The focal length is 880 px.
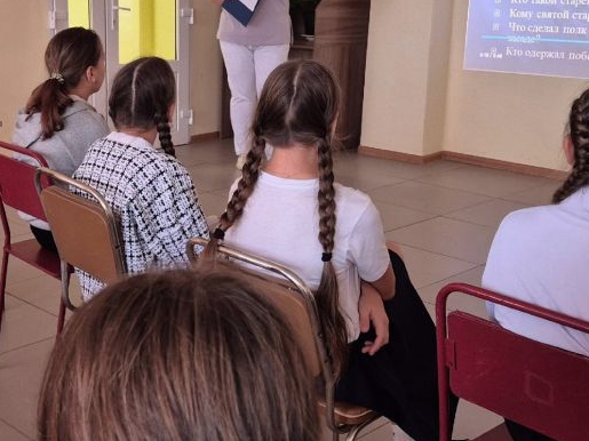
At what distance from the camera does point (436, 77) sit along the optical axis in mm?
5824

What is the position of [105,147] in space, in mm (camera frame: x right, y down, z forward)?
(-489, -188, 2231)

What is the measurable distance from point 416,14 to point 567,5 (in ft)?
2.93

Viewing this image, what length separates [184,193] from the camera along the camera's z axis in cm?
215

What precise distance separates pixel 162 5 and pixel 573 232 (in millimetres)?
4953

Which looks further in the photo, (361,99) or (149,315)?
(361,99)

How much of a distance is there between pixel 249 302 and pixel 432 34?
17.2 ft

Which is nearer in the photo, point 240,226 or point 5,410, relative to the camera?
point 240,226

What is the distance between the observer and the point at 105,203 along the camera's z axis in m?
2.03

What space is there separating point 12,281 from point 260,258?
218 cm

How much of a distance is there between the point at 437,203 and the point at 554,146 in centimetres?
109

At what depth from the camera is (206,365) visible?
59cm

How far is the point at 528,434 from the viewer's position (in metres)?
1.63

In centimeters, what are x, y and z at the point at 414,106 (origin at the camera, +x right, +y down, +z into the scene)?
(76, -74, 583)

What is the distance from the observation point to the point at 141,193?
6.96 feet

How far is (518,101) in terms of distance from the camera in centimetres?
566

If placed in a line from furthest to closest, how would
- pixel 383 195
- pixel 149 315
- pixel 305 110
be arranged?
pixel 383 195
pixel 305 110
pixel 149 315

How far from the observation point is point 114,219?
6.68 ft

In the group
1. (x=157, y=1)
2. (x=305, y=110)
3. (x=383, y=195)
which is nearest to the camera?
(x=305, y=110)

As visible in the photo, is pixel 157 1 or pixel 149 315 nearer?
pixel 149 315

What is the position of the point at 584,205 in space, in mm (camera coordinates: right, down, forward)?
(491, -27, 1578)

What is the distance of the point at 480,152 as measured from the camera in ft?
19.4

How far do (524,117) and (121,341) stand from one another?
5.34m
